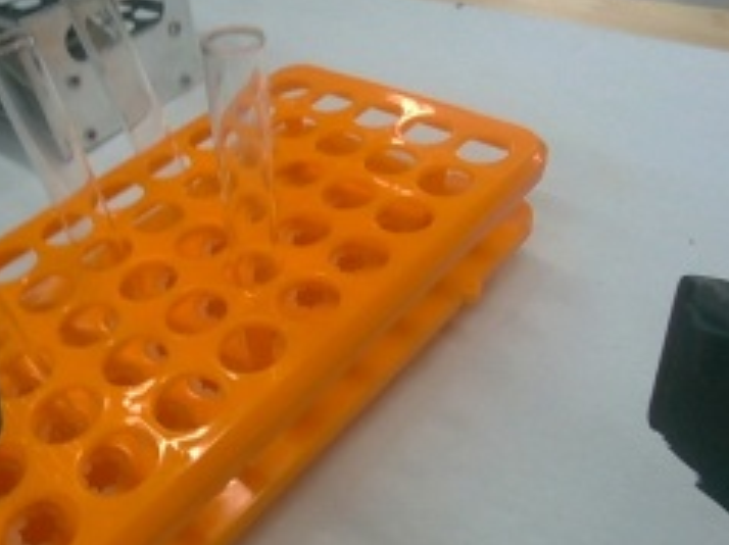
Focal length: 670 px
* **viewer distance to the test tube seen at 234,44:** 6.0 inches.
* **the test tube seen at 234,44 span across:** 0.5 inches.
